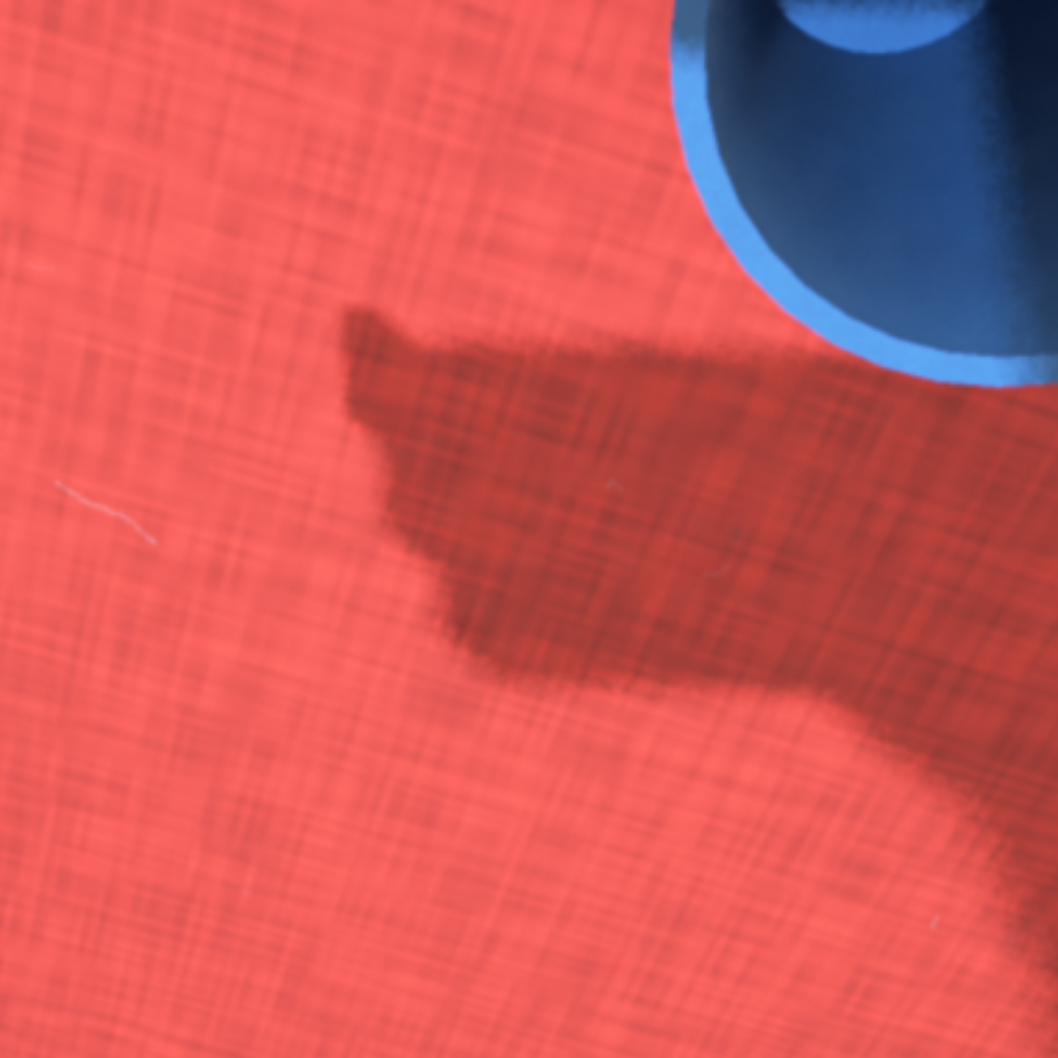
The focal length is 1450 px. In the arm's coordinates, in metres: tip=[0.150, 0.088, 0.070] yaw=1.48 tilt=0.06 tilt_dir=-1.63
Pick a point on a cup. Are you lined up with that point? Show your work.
Cup: pixel (1045, 68)
Going straight down, the gripper lands at: (594, 248)
Gap right in the image ≈ 0.056 m
Gap up in the image ≈ 0.037 m
Image right, in the arm's axes = (cos(yaw), sin(yaw)) = (cos(1.48), sin(1.48)) = (0.091, 0.996)
Image up, in the arm's axes = (-sin(yaw), cos(yaw)) = (-0.996, 0.091)
Move = gap right * image right + gap up * image up = 0.056 * (0.091, 0.996) + 0.037 * (-0.996, 0.091) = (-0.032, 0.059) m
Goal = tip + move = (0.150, 0.088) + (-0.032, 0.059) = (0.118, 0.147) m
Length of the move = sqrt((-0.032)^2 + 0.059^2) = 0.067 m
Lined up (within 0.02 m)? 0.067 >= 0.02, so no
